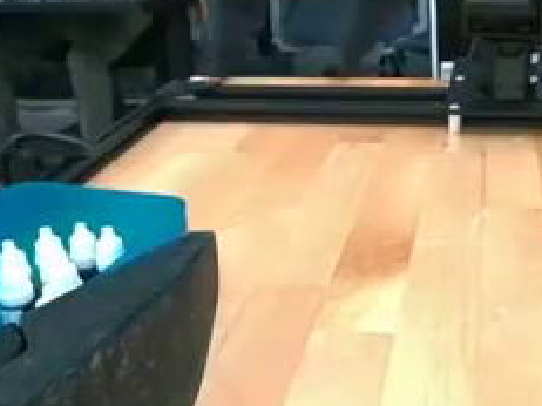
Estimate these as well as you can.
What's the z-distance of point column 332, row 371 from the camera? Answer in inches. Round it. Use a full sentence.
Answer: The distance from the camera to point column 332, row 371 is 16 in.
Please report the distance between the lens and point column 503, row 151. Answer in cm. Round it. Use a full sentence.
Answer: The distance between the lens and point column 503, row 151 is 67 cm.
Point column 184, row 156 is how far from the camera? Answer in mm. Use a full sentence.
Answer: Point column 184, row 156 sits 721 mm from the camera.
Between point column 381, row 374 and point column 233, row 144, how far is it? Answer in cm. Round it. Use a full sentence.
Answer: Point column 233, row 144 and point column 381, row 374 are 38 cm apart.
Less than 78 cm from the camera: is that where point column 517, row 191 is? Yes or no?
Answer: yes
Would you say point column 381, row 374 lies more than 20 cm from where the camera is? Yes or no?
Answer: yes
